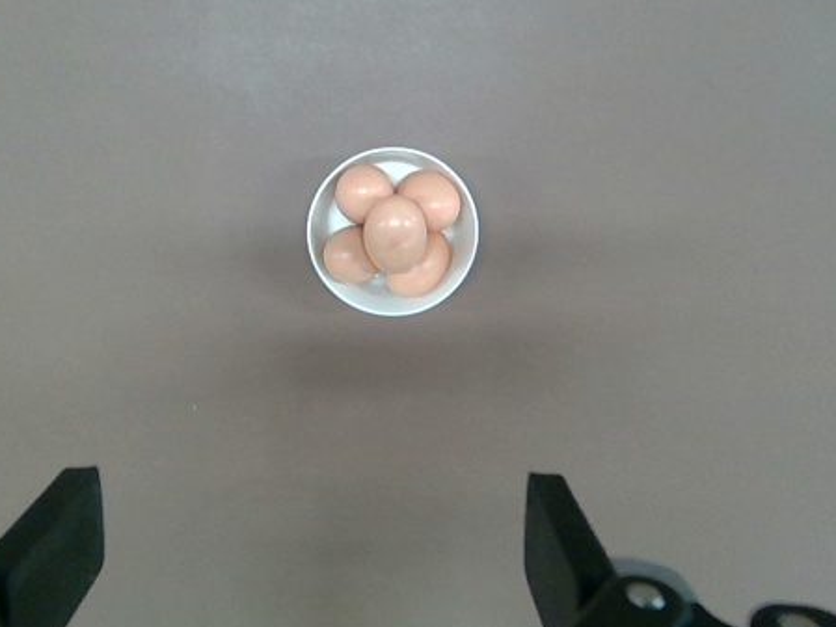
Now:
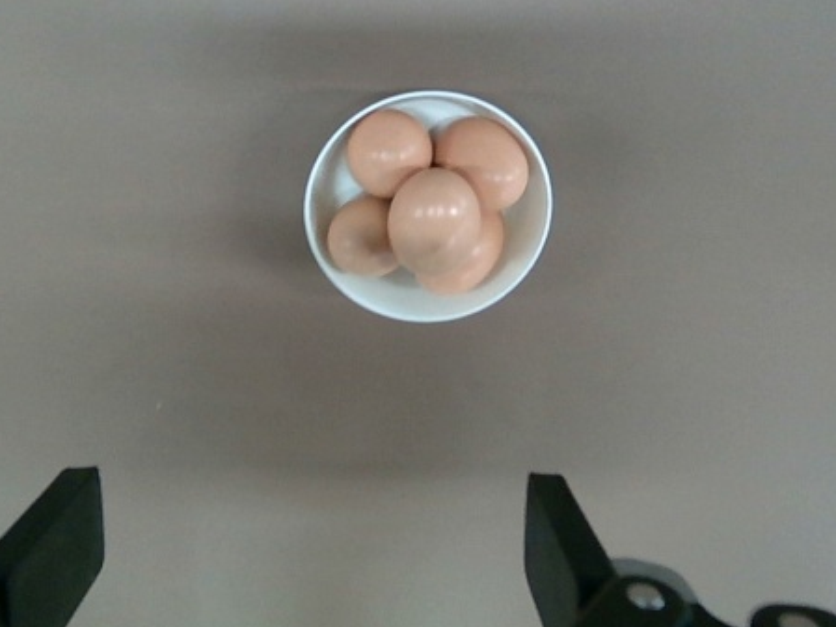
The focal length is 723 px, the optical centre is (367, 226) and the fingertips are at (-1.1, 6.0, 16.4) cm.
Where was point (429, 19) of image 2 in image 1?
[390, 107]
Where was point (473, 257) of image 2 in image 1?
[426, 268]
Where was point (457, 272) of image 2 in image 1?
[414, 277]
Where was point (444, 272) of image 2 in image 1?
[404, 272]
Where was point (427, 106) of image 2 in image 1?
[391, 168]
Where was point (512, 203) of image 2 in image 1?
[450, 225]
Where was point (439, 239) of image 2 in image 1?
[396, 240]
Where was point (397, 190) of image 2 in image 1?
[368, 213]
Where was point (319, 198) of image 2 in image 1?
[316, 229]
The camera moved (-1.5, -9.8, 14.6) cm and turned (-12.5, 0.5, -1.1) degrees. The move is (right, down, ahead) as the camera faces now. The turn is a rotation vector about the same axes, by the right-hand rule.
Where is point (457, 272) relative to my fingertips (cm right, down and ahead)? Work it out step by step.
In image 1: (414, 277)
Lens distortion: small
Corrected for the turn = (414, 277) rotated by (12.5, -0.5, 1.1) degrees = (409, 119)
Disparity in y = 119 − 272 = -153 px
Pixels from centre = 119 − 226 = -107 px
Depth = (focal length × move down − pixels from centre × move ahead) ÷ disparity = (723 × (-9.8) − (-107) × 14.6) ÷ (-153) = (-7085.4 − (-1562.2)) ÷ (-153) = -5523.2 ÷ (-153) = 36.1 cm
Right of the camera = (x − centre x) × depth ÷ focal length = (457 − 367) × 36.1 ÷ 723 = 4.5 cm
Down from the camera = (y − centre y) × depth ÷ focal length = (272 − 226) × 36.1 ÷ 723 = 2.3 cm
From the fingertips = (right, down, depth) − fingertips = (4.5, 2.3, 36.1) − (-1.1, 6.0, 16.4) = (5.6, -3.7, 19.7) cm
Between the fingers? no
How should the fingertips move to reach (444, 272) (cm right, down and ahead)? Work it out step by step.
In image 1: (404, 272)
Lens distortion: small
Corrected for the turn = (404, 272) rotated by (12.5, -0.5, 1.1) degrees = (399, 114)
Disparity in y = 114 − 272 = -158 px
Pixels from centre = 114 − 226 = -112 px
Depth = (focal length × move down − pixels from centre × move ahead) ÷ disparity = (723 × (-9.8) − (-112) × 14.6) ÷ (-158) = (-7085.4 − (-1635.2)) ÷ (-158) = -5450.2 ÷ (-158) = 34.5 cm
Right of the camera = (x − centre x) × depth ÷ focal length = (444 − 367) × 34.5 ÷ 723 = 3.7 cm
Down from the camera = (y − centre y) × depth ÷ focal length = (272 − 226) × 34.5 ÷ 723 = 2.2 cm
From the fingertips = (right, down, depth) − fingertips = (3.7, 2.2, 34.5) − (-1.1, 6.0, 16.4) = (4.8, -3.8, 18.1) cm
Between the fingers? no
